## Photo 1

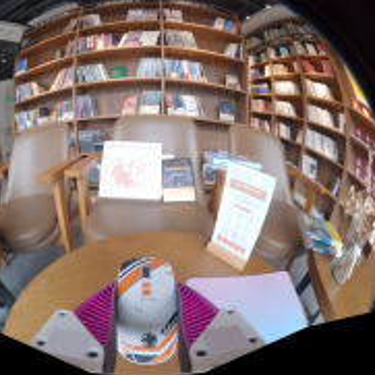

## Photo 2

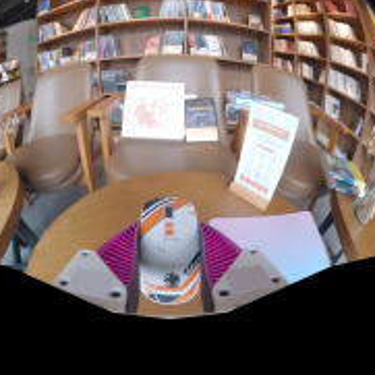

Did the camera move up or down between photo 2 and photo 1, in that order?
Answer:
up
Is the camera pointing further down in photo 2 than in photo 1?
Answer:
yes
